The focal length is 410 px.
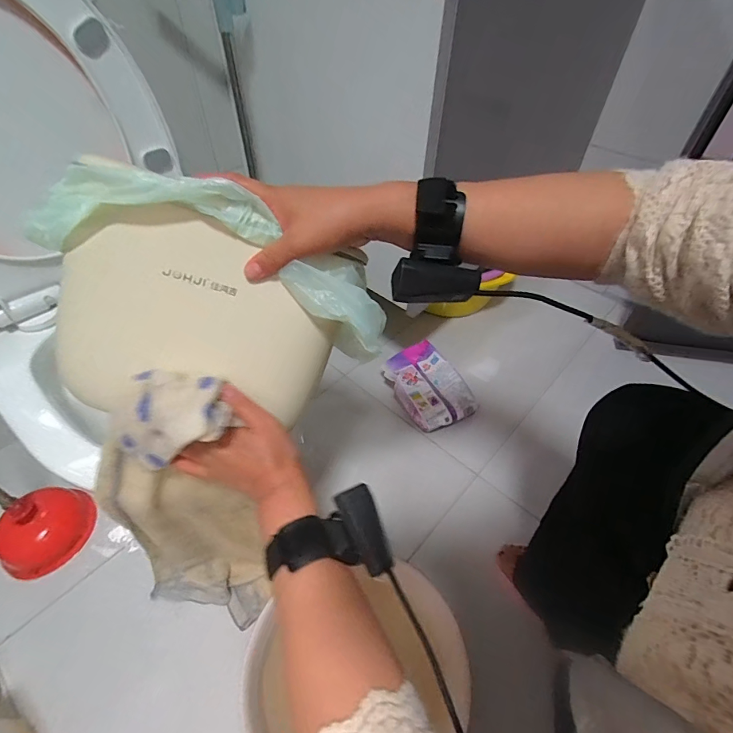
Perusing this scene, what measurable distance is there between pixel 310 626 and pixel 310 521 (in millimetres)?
75

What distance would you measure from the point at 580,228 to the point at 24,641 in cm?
96.8

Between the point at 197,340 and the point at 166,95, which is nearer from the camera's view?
the point at 197,340

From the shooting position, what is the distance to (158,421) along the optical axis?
331mm

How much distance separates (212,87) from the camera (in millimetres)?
815

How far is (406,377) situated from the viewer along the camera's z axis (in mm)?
959

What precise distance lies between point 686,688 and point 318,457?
0.789 meters

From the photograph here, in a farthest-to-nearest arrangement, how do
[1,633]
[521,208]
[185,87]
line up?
[185,87] > [1,633] > [521,208]

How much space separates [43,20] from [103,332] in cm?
41.4

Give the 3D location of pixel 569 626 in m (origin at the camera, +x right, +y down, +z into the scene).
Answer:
(0.316, 0.405, 0.632)

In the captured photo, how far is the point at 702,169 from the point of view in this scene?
268 millimetres

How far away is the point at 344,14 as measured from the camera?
0.607 m

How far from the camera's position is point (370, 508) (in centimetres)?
34.7

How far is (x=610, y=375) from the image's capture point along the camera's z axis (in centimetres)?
89.2

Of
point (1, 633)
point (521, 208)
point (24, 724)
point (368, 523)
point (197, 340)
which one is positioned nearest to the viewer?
point (521, 208)

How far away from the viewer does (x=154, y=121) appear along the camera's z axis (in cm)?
57.9

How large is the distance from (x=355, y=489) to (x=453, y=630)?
403 millimetres

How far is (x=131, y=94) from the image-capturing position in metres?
0.549

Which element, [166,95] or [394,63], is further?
[166,95]

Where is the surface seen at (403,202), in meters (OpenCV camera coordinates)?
(0.028, -0.125, 0.310)

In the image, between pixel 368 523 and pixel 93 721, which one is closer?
pixel 368 523

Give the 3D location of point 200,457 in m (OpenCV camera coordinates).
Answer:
(-0.148, 0.082, 0.364)

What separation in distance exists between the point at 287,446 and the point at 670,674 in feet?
0.905
